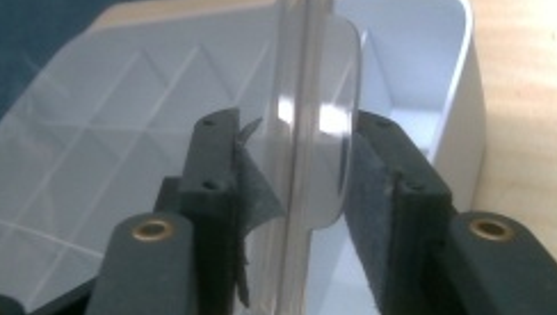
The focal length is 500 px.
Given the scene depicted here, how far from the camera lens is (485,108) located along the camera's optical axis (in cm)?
27.4

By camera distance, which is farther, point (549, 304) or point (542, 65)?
point (542, 65)

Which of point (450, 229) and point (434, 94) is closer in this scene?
point (450, 229)

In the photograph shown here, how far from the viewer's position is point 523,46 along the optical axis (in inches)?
11.31

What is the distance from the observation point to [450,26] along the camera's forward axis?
236 mm

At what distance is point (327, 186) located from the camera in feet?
0.310

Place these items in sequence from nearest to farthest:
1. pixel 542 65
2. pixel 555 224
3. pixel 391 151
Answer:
1. pixel 391 151
2. pixel 555 224
3. pixel 542 65

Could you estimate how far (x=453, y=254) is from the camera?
0.069 meters

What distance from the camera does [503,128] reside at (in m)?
0.262

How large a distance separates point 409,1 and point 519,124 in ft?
0.280

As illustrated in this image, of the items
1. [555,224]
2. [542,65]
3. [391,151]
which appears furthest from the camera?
[542,65]

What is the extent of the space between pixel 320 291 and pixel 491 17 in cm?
20.2

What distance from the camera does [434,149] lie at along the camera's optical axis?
0.179 meters

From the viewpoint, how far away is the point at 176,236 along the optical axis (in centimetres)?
6.9

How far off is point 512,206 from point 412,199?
0.185m

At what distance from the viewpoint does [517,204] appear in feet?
0.774

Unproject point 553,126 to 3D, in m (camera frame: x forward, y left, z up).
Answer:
(0.251, -0.134, 0.016)

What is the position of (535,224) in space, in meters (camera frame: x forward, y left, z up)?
(0.228, -0.112, -0.029)

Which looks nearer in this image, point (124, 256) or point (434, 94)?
point (124, 256)

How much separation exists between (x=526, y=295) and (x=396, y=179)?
0.079 feet

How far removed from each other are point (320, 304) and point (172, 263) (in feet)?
0.609

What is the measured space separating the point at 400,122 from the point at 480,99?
0.201 feet

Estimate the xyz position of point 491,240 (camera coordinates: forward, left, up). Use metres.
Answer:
(0.070, -0.029, -0.011)
